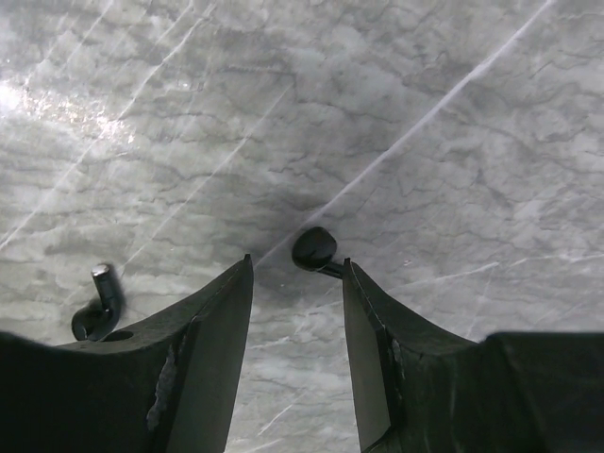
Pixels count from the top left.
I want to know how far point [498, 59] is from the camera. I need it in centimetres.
About 13.0 cm
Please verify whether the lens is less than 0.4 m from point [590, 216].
Yes
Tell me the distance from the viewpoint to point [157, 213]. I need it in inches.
About 5.4 in
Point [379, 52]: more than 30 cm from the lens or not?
No
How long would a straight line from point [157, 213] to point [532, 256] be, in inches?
About 6.7 in
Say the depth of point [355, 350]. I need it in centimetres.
About 10.8 cm
